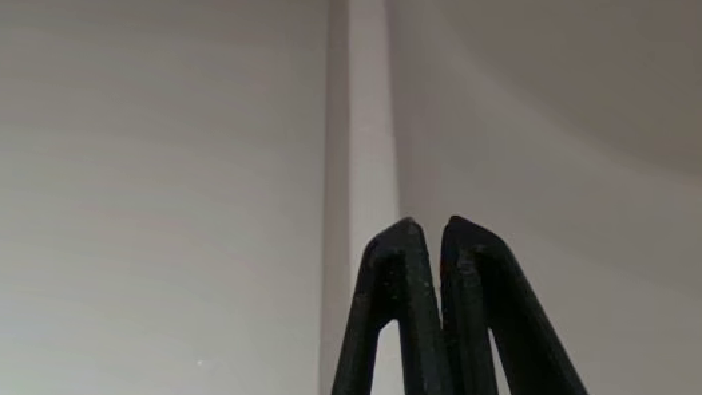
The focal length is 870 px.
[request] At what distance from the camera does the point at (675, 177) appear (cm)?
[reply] 47.4 centimeters
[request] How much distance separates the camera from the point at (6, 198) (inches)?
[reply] 13.4 inches
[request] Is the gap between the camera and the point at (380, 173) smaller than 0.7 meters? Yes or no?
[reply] Yes
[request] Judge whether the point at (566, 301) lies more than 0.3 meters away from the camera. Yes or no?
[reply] Yes
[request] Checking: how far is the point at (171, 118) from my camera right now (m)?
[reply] 0.388 meters
